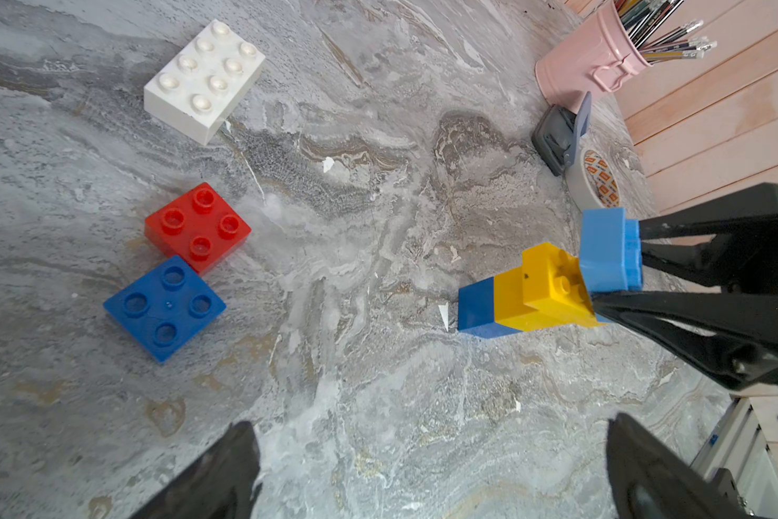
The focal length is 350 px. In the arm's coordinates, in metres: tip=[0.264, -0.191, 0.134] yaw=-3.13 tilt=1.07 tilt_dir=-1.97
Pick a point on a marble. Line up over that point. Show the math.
Marble: at (426, 432)
Going straight down, the gripper lands at: (294, 427)
Offset right in the image ~ 0.083 m
Offset up in the image ~ -0.003 m
Image right, in the arm's axes = (cos(yaw), sin(yaw)) = (cos(-3.13), sin(-3.13)) = (-1.000, -0.012)
Image up, in the arm's axes = (-sin(yaw), cos(yaw)) = (0.012, -1.000)
Move = offset right * image right + offset up * image up = 0.083 * (-1.000, -0.012) + (-0.003) * (0.012, -1.000) = (-0.083, 0.002) m
Goal = tip + move = (0.264, -0.191) + (-0.083, 0.002) = (0.181, -0.189) m
Distance to move = sqrt((-0.083)**2 + 0.002**2) = 0.083 m
Lined up already (within 0.02 m)? 0.083 >= 0.02, so no
